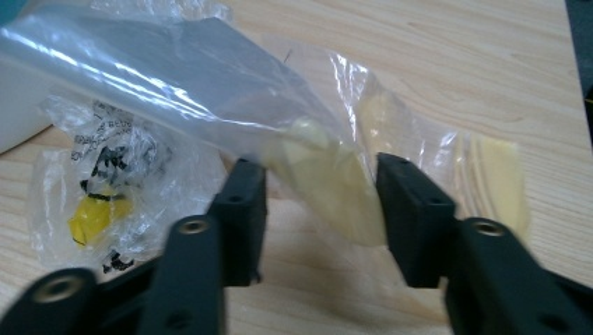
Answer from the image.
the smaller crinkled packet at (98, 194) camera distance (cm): 10
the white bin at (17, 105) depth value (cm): 13
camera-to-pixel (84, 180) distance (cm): 10
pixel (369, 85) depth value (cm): 19
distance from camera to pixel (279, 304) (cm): 12
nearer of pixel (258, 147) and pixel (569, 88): pixel (258, 147)
